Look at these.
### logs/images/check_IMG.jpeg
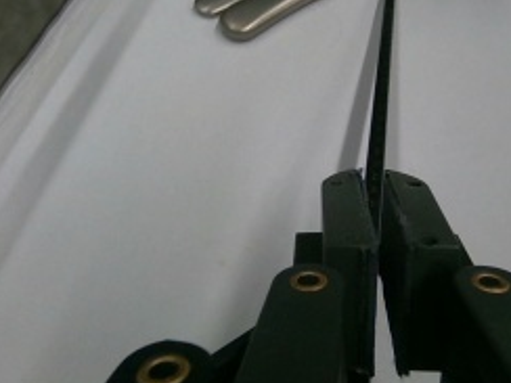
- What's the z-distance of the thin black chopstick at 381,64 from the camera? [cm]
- Estimated at 17.6 centimetres.
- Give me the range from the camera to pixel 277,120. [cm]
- I'd say 16.4 centimetres.
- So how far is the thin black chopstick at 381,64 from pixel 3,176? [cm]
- Estimated: 13.8 centimetres.
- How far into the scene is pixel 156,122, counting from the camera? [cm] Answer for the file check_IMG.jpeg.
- That's 16.5 centimetres.
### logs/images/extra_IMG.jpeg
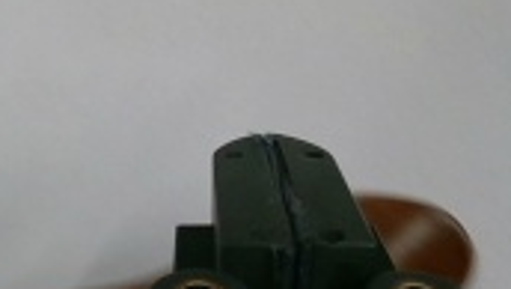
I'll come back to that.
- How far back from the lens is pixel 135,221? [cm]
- Looks like 16.6 centimetres.
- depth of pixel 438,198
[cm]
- That's 19.0 centimetres.
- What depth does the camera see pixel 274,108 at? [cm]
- Its depth is about 19.9 centimetres.
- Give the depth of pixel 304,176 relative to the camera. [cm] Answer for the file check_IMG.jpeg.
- 15.1 centimetres.
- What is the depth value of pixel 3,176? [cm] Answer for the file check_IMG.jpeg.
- It's about 15.6 centimetres away.
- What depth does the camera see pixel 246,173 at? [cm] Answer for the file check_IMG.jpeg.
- Approximately 15.3 centimetres.
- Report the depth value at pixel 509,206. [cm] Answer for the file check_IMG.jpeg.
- The depth is 14.1 centimetres.
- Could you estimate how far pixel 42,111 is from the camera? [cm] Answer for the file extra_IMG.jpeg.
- Pixel 42,111 sits about 18.2 centimetres away.
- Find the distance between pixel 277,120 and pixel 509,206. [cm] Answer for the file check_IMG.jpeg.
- Best guess: 8.6 centimetres.
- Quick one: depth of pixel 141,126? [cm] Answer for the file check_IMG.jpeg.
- Looks like 16.5 centimetres.
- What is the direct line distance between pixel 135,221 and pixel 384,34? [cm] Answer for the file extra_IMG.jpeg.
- Straight line: 11.7 centimetres.
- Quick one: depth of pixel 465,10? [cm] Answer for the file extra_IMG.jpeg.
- Maybe 25.0 centimetres.
